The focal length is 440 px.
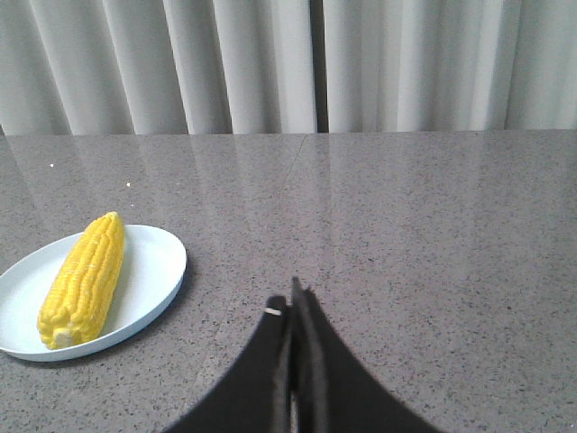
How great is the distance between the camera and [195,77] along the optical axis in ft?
2.546

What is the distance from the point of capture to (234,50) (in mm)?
742

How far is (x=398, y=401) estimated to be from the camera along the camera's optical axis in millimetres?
67

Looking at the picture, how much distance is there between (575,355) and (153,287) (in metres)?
0.350

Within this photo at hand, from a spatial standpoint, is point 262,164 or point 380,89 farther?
point 380,89

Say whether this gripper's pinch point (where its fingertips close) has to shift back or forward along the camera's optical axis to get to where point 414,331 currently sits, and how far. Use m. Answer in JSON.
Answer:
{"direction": "forward", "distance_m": 0.237}

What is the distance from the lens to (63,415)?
0.314 metres

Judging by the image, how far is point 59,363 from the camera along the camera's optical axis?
357mm

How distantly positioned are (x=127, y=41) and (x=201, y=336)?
0.586m

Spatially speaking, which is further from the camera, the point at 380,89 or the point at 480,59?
the point at 380,89

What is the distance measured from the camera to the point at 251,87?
2.548 feet

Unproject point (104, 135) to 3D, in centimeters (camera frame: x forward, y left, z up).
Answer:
(85.7, 34.8, 13.5)

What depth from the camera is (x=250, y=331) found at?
369 millimetres

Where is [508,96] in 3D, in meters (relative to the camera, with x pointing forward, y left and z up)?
(0.710, -0.354, 0.174)

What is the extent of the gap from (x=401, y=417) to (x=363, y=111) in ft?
2.430

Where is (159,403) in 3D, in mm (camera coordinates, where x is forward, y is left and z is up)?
(316, 89, -139)

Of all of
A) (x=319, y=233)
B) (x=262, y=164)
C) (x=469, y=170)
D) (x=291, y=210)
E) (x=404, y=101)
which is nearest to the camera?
(x=319, y=233)

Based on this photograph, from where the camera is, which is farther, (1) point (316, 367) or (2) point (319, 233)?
(2) point (319, 233)

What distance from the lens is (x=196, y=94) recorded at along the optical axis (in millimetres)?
790

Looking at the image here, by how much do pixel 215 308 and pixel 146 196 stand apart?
10.63 inches

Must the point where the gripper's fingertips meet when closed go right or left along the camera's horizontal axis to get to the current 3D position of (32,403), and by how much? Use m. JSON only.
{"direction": "left", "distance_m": 0.187}

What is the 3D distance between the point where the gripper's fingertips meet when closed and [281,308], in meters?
0.016

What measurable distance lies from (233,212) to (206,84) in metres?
0.336

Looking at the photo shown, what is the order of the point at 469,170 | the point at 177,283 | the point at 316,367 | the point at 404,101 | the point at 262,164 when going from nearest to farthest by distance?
the point at 316,367 < the point at 177,283 < the point at 469,170 < the point at 262,164 < the point at 404,101

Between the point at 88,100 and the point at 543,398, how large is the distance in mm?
840

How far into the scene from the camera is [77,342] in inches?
13.72

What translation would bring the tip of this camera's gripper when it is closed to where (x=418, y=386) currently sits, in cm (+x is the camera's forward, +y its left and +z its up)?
(19.3, -8.9, -9.3)
